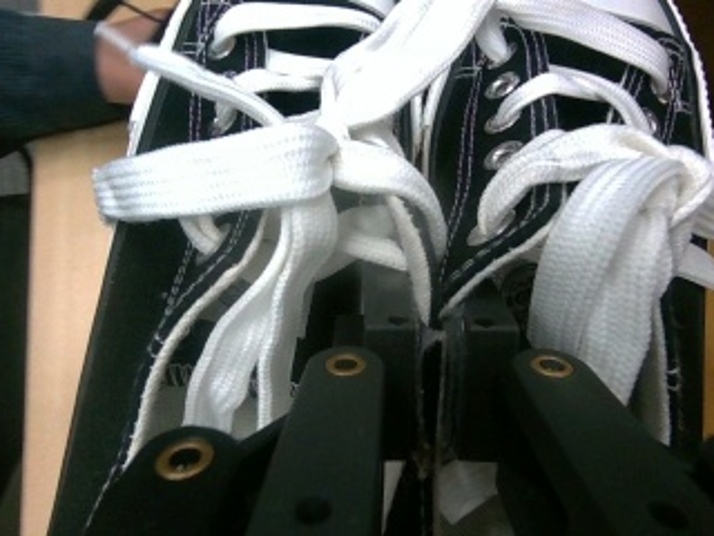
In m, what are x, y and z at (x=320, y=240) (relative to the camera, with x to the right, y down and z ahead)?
(-0.007, -0.005, 0.090)

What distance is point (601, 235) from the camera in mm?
81

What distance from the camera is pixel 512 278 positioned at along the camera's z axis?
0.098 m

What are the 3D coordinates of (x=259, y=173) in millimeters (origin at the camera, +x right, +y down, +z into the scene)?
(-17, -16, 84)

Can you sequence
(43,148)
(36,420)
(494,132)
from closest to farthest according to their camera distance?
(494,132) < (36,420) < (43,148)

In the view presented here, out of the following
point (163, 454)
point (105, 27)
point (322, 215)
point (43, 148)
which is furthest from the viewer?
point (43, 148)

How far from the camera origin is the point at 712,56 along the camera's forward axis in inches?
12.14

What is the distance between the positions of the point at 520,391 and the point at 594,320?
2.6cm

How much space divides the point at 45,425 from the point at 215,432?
1.126 ft

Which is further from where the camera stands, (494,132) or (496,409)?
(494,132)

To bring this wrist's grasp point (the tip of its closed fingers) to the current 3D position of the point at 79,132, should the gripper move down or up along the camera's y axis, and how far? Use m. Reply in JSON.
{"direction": "up", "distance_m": 0.123}

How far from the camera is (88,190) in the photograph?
403 millimetres

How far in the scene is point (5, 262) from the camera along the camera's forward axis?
40.3 cm

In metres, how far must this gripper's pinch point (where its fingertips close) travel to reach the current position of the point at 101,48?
0.379

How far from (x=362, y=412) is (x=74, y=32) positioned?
0.429 metres

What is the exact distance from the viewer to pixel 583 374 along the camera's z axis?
0.228 feet

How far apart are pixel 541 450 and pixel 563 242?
39 mm

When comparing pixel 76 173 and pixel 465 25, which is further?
pixel 76 173

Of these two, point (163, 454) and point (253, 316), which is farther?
point (253, 316)

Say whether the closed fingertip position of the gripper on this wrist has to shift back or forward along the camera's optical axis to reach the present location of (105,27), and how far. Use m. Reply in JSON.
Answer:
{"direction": "forward", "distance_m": 0.269}

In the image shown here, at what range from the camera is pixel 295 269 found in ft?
0.292

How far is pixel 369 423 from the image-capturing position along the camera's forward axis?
6.1cm

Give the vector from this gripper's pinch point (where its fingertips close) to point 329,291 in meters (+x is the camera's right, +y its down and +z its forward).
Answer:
(-0.018, -0.002, -0.012)

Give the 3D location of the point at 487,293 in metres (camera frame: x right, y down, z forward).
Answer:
(0.025, 0.005, 0.091)

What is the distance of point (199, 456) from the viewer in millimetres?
61

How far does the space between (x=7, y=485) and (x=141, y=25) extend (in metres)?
0.361

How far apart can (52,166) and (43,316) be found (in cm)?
13.1
